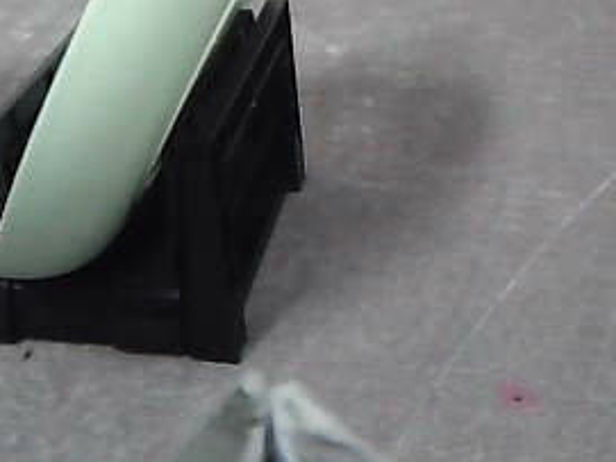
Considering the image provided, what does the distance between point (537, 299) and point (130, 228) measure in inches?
5.38

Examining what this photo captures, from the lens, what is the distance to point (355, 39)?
0.535 metres

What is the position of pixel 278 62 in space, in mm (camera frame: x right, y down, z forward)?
(-11, -61, 371)

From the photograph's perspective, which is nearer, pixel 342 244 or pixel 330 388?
pixel 330 388

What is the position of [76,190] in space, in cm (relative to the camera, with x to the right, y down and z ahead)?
(-6.0, -1.1, 26.3)

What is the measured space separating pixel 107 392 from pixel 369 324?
0.288ft

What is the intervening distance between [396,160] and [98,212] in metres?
0.177

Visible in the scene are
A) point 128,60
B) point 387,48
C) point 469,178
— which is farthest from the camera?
point 387,48

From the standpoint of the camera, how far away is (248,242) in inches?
13.95

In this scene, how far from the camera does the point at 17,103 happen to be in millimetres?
327

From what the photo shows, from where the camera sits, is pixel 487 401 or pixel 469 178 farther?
pixel 469 178

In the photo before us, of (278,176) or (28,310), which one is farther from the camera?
(278,176)

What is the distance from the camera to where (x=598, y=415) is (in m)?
0.299

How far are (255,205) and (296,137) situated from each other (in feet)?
0.174

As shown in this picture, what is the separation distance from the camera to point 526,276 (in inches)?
14.02

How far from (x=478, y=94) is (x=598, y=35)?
0.086 metres

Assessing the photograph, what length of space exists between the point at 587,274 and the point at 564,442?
8.0 cm

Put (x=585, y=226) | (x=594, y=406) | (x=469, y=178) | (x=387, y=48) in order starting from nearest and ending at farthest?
(x=594, y=406) → (x=585, y=226) → (x=469, y=178) → (x=387, y=48)

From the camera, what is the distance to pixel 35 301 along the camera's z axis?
33.7 centimetres

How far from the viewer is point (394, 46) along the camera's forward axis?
523 millimetres

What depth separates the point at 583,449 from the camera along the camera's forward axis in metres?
0.290

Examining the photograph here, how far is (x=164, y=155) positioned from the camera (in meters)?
0.290

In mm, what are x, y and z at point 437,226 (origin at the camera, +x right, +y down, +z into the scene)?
(48, -2, 384)
